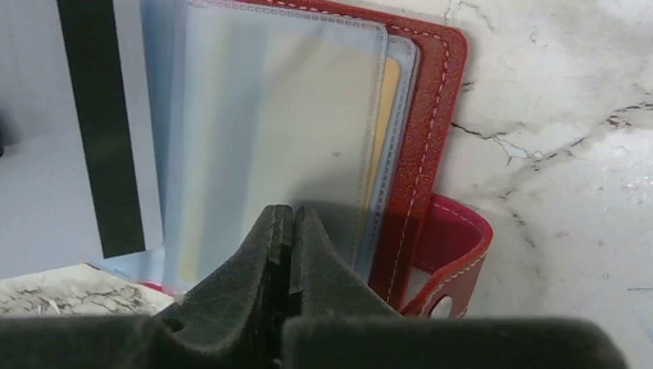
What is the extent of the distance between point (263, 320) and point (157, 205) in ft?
0.322

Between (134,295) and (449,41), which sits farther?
(134,295)

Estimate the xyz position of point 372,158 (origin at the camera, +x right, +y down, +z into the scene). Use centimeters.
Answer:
(1.1, -0.7, 13.9)

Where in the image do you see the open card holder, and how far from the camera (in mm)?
(436, 114), 133 mm

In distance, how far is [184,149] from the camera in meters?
0.159

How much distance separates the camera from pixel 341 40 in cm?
13.2

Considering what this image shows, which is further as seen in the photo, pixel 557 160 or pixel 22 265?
pixel 22 265

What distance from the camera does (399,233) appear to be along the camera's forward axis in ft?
0.470

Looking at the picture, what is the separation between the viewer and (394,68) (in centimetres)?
13.1

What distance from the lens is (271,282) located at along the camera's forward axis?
9.6 cm

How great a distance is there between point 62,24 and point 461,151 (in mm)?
102

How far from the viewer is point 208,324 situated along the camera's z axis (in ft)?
0.244

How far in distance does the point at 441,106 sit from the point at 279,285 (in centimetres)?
6.1

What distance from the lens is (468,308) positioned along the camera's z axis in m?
0.149

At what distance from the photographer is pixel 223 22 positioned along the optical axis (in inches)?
5.58

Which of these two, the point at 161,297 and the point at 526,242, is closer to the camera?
the point at 526,242

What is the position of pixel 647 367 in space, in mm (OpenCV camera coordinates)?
(76, 43, 135)

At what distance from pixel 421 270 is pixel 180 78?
0.273ft
